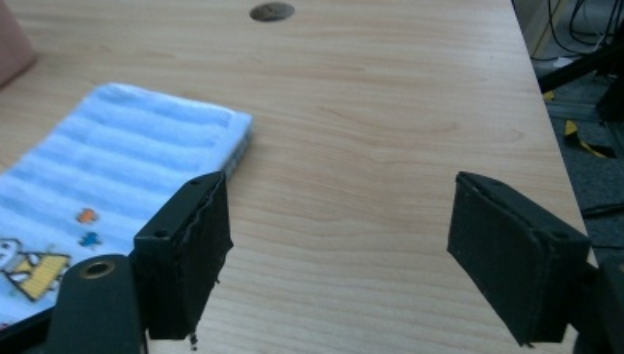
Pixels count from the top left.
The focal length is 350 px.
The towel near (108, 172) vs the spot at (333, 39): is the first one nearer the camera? Yep
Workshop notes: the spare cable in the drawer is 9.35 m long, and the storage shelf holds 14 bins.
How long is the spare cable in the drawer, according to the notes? 9.35 m
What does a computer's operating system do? It manages the computer's hardware and lets other programs run on it.
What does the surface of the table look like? It is light brown with a wood grain pattern.
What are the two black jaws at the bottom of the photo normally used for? Gripping and picking up objects
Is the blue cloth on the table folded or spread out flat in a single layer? Folded
